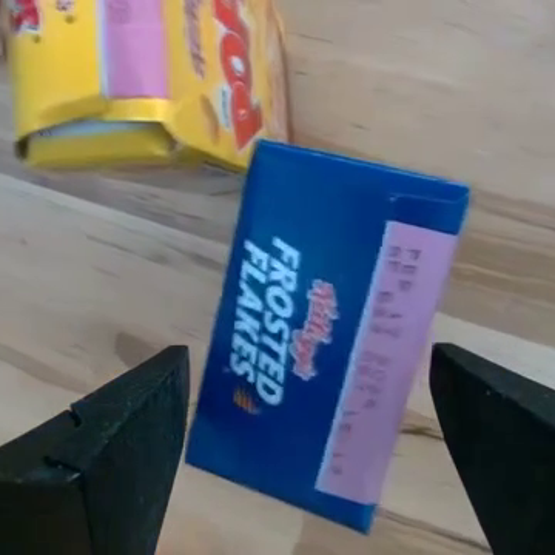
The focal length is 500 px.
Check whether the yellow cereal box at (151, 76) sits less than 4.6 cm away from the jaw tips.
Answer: no
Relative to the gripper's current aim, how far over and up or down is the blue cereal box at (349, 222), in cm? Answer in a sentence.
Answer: Relative to where the gripper currently aims, the blue cereal box at (349, 222) lies 0.4 cm right and 3.3 cm up.
